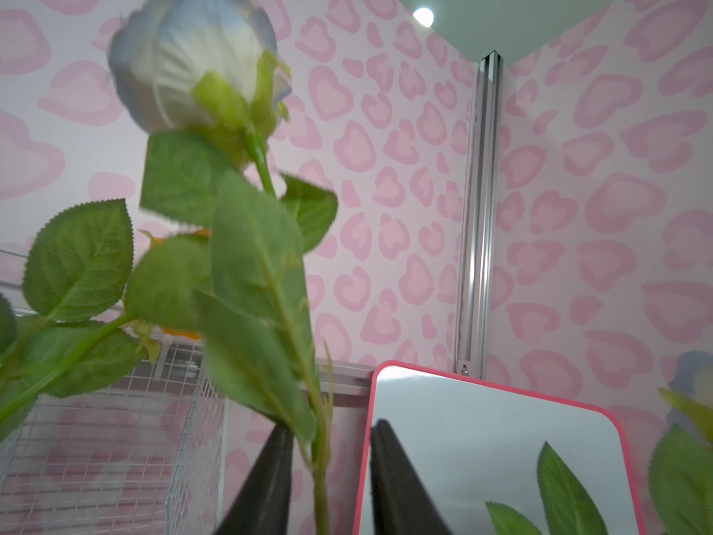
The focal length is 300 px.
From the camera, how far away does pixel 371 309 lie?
0.426 m

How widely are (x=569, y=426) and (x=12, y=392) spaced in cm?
46.2

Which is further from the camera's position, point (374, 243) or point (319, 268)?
point (374, 243)

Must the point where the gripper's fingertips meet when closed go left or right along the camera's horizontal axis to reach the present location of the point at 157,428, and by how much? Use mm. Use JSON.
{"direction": "left", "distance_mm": 180}

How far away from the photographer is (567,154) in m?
0.484

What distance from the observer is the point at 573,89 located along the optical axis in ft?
1.639

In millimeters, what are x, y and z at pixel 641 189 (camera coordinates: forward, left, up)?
(407, -348, 90)

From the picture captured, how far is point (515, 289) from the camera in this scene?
1.613ft

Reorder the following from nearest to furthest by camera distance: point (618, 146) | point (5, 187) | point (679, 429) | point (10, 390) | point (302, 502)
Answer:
point (10, 390), point (679, 429), point (5, 187), point (302, 502), point (618, 146)

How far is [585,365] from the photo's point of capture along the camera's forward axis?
1.327 feet

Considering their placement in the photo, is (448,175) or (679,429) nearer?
(679,429)

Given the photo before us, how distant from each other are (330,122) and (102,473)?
441 mm

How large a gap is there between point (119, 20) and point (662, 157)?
62.8 centimetres

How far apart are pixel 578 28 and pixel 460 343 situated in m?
0.508

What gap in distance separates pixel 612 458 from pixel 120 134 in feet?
1.961

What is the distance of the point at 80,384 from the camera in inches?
4.94

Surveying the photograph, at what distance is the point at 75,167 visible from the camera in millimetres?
250

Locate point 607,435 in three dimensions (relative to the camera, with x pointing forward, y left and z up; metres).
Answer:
(0.357, -0.271, -0.172)

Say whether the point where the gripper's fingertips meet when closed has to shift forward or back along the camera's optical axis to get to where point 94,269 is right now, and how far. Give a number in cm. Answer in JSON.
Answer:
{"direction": "forward", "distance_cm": 3.2}

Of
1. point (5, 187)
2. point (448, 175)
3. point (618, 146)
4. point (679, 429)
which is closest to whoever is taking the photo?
point (679, 429)

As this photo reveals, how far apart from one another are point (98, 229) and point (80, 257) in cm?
1.4

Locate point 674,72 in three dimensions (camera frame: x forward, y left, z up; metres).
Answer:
(0.412, -0.389, 0.225)

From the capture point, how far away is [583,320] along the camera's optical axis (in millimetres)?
418

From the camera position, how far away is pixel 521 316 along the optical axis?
475 millimetres

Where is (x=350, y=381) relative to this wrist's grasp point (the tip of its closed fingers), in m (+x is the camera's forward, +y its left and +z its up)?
(0.250, -0.001, -0.071)

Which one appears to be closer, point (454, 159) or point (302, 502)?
point (302, 502)

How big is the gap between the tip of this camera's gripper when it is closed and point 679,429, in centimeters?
16.4
